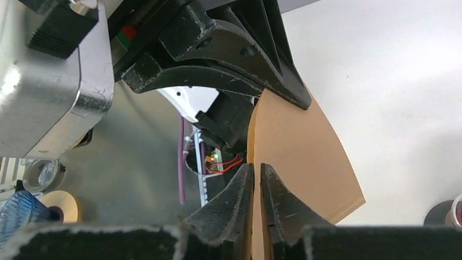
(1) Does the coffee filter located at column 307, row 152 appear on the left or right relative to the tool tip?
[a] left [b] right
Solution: [b] right
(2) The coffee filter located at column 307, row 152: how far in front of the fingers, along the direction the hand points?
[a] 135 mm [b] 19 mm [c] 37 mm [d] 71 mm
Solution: [c] 37 mm
